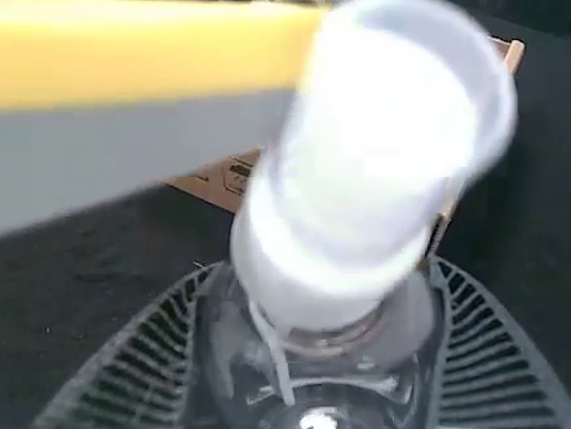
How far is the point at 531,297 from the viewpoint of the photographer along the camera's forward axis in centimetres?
25.2

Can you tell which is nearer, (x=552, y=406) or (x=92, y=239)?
(x=552, y=406)

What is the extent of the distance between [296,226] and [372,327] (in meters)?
0.028

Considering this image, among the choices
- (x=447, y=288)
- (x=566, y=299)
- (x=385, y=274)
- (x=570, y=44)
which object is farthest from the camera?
(x=570, y=44)

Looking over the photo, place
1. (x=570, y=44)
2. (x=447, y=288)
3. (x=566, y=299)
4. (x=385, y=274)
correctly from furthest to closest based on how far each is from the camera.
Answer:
1. (x=570, y=44)
2. (x=566, y=299)
3. (x=447, y=288)
4. (x=385, y=274)

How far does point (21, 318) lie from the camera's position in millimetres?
247

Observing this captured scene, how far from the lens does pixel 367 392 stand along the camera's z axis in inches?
3.92

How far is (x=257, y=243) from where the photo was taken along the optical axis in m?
0.086

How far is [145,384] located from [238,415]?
0.017m

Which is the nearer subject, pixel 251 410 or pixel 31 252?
pixel 251 410

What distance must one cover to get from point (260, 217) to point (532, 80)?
31.6 centimetres

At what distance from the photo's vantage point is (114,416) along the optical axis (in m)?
0.090

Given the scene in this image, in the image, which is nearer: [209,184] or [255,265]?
[255,265]

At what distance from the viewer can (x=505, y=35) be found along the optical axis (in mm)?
386

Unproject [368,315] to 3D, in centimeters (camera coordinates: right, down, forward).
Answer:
(1.4, 1.7, 9.7)

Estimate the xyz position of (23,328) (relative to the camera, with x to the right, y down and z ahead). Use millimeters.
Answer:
(-104, 45, 245)

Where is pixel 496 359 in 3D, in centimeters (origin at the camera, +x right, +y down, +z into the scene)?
(3.4, 2.3, 9.4)

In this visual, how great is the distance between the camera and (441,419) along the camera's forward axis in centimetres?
8.7

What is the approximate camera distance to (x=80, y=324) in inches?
9.65

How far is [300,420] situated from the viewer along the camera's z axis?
0.328 feet

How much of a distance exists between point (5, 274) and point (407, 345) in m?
0.213

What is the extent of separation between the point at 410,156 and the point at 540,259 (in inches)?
8.73
